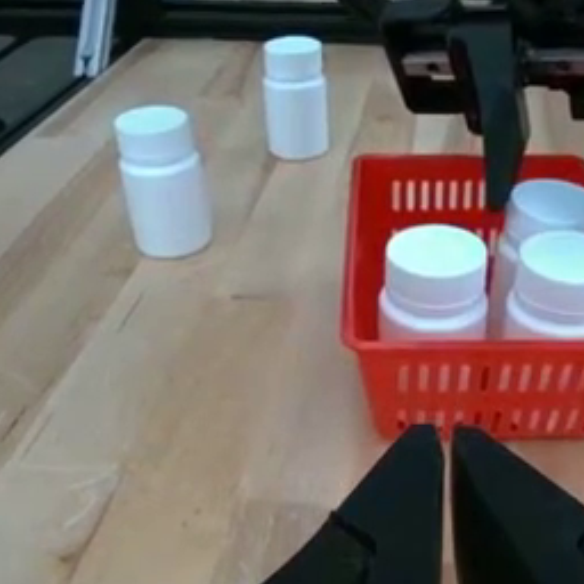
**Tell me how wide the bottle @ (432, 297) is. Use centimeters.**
3.3 cm

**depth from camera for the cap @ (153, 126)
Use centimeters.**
35.8 cm

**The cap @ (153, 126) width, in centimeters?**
3.4 cm

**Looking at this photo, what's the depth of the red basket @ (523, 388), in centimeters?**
25.9 cm

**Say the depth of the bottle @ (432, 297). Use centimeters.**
25.0 cm

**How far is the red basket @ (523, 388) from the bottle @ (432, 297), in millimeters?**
46 mm

